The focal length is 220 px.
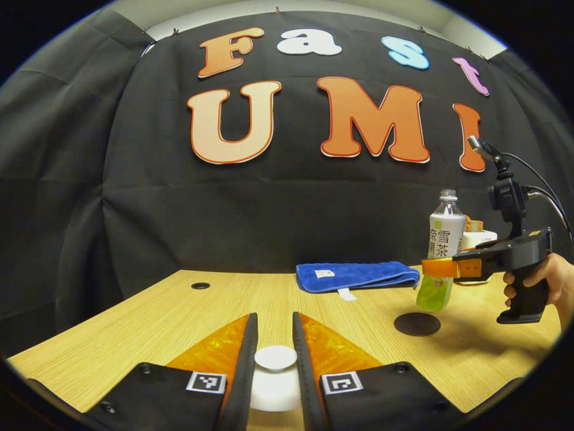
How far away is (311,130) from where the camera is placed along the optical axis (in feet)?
1.920

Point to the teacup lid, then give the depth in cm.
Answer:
[275, 357], 8.6 cm

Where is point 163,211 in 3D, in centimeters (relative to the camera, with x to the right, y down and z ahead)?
(-39.1, -1.8, 60.3)

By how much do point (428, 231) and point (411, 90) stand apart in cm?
53.5

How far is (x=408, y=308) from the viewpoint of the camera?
1.217 feet

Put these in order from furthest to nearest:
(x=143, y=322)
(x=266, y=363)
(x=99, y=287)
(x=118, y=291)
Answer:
(x=118, y=291) > (x=99, y=287) > (x=143, y=322) > (x=266, y=363)

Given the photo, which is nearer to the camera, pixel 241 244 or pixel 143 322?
pixel 143 322

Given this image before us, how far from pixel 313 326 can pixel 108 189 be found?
2.441 ft

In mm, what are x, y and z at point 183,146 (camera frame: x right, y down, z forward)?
(-320, -251, 589)

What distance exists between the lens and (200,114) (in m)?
0.578

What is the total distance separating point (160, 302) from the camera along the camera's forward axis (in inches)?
15.88

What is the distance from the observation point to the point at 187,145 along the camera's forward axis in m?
0.591

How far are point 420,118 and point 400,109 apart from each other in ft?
0.233

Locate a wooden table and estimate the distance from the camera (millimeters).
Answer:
(165, 315), 344 millimeters

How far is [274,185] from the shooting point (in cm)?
61.4

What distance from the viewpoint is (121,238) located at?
21.91 inches

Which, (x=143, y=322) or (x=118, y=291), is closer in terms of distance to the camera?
(x=143, y=322)

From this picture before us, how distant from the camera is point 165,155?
583mm

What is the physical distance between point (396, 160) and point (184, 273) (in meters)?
0.769

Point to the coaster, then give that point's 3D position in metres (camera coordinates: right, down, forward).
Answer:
(416,324), at (0.249, 0.225, 0.301)
